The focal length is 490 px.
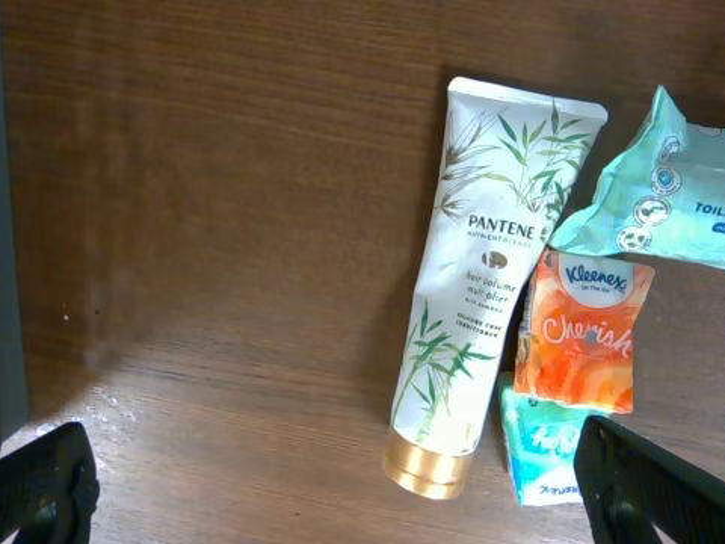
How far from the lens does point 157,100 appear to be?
0.27 meters

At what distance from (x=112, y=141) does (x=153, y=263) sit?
75 millimetres

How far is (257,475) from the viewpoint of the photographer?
1.059ft

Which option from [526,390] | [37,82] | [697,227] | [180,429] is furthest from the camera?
[180,429]

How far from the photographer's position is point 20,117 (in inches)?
10.87

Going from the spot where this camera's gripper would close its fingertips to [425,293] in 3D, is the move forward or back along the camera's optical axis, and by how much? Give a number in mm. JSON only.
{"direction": "forward", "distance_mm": 169}

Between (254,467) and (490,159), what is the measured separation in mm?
242

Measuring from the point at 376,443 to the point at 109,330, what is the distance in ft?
0.61

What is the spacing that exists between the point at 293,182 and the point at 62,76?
0.15 m

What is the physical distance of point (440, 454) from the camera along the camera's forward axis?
10.08 inches

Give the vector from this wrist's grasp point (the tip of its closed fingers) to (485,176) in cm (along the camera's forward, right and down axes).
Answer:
(14.4, 6.5, -8.0)

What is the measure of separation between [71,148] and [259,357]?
0.545 feet

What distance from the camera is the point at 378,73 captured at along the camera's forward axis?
0.841 ft

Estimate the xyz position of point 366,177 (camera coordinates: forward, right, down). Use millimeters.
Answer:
(270, 2, -52)

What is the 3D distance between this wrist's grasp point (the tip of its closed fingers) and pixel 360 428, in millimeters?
222

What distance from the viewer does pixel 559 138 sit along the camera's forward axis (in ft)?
0.78

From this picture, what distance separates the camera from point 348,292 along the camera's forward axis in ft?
0.94

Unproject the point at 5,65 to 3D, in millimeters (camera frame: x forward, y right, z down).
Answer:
(270, -205, -119)

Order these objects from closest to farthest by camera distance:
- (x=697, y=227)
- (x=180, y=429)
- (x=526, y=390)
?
1. (x=697, y=227)
2. (x=526, y=390)
3. (x=180, y=429)

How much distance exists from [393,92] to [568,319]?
145mm

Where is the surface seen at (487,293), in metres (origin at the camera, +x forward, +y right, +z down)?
(0.242, 0.060, 0.011)

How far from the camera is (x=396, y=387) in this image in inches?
10.77

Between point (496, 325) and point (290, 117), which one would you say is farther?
point (290, 117)

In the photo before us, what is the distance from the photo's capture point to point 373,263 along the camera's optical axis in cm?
28.1

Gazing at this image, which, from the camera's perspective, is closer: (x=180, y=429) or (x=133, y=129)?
(x=133, y=129)

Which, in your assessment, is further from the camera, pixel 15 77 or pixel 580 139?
pixel 15 77

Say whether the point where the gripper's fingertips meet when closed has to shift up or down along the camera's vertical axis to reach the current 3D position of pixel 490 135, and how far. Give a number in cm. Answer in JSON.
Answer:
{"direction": "up", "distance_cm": 10.0}
